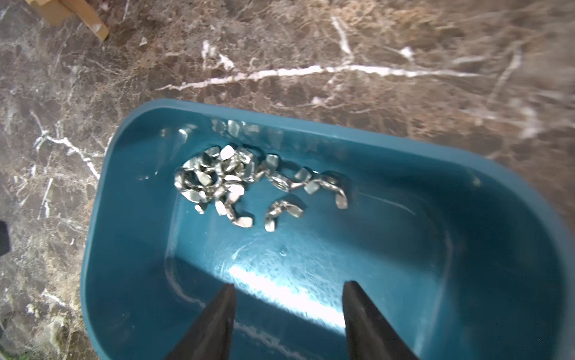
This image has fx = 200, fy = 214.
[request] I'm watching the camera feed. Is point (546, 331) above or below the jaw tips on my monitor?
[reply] Point (546, 331) appears below the jaw tips in the photo.
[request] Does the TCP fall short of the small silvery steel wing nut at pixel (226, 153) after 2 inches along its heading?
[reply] Yes
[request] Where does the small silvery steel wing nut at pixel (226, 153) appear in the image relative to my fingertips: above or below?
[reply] The small silvery steel wing nut at pixel (226, 153) appears above the fingertips in the image.
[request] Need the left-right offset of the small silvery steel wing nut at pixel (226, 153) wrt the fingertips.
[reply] The lateral shift required before the jaws line up with the small silvery steel wing nut at pixel (226, 153) is 2.0 inches to the left.
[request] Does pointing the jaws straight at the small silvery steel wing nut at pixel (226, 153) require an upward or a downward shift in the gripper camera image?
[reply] Aiming the end effector at the small silvery steel wing nut at pixel (226, 153) requires, in the camera image, a move up.
